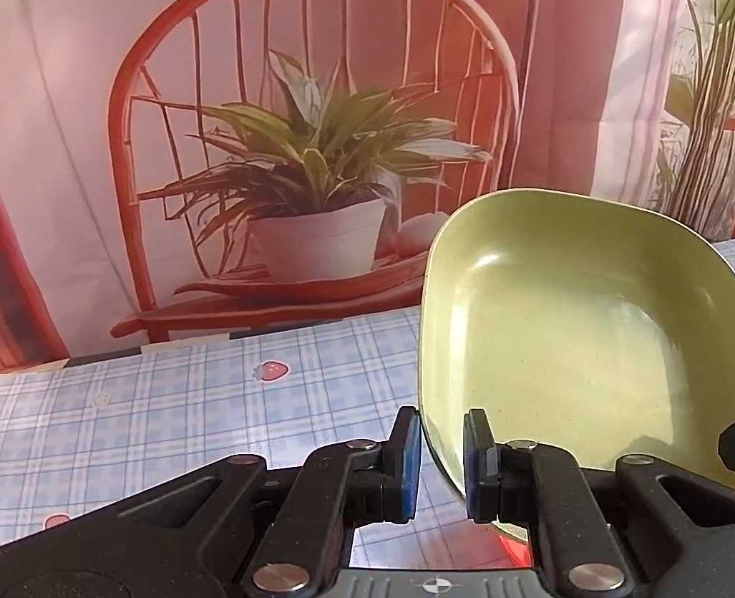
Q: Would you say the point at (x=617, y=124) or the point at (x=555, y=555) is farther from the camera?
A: the point at (x=617, y=124)
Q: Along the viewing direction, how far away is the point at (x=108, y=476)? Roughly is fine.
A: ~356mm
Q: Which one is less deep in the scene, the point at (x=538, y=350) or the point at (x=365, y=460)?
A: the point at (x=365, y=460)
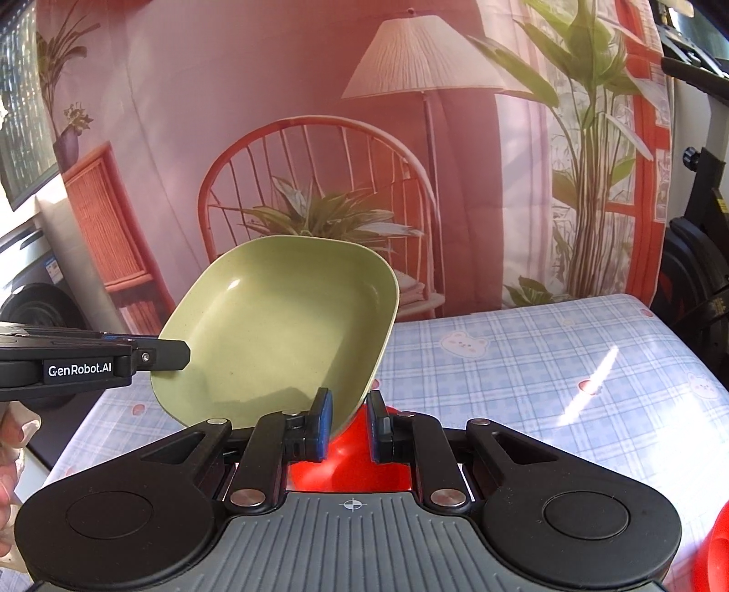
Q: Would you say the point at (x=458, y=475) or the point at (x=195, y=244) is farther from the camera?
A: the point at (x=195, y=244)
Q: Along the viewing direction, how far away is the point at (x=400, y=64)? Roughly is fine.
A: ~390mm
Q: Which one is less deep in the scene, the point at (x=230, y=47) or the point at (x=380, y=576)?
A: the point at (x=380, y=576)
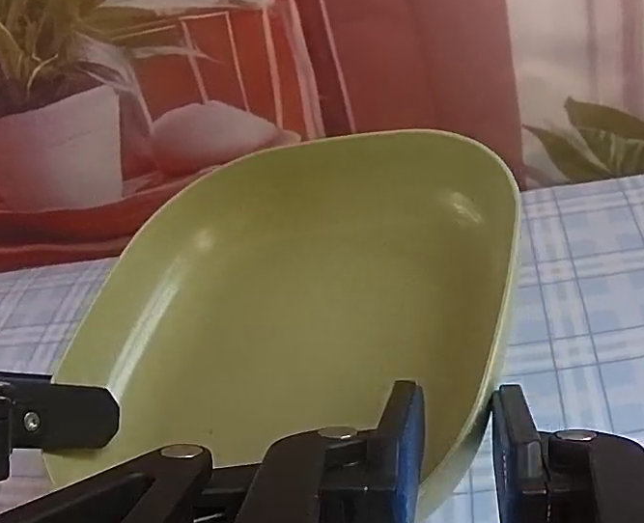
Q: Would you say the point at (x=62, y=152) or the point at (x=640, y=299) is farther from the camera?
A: the point at (x=62, y=152)
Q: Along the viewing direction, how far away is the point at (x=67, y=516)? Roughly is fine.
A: ~79mm
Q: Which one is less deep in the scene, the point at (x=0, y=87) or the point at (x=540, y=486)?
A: the point at (x=540, y=486)
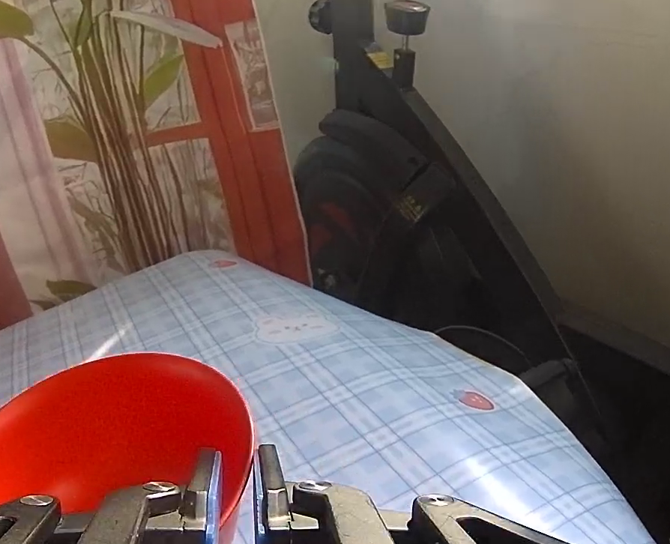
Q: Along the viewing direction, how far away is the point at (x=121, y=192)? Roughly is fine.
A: ~671mm
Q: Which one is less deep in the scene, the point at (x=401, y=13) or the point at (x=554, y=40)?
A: the point at (x=401, y=13)
